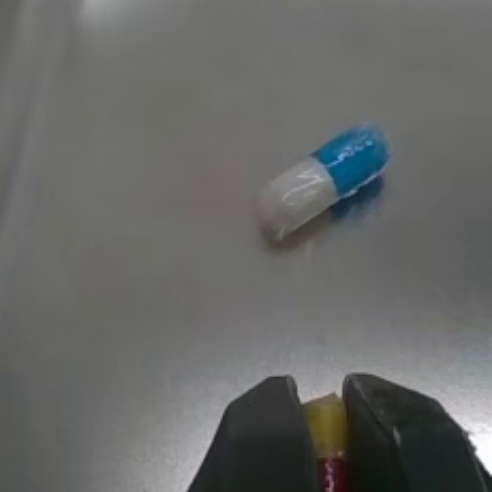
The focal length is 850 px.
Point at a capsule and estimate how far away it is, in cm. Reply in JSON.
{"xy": [356, 155], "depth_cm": 11.6}
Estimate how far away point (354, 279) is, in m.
0.117
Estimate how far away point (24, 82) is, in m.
0.133
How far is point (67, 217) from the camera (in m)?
0.126
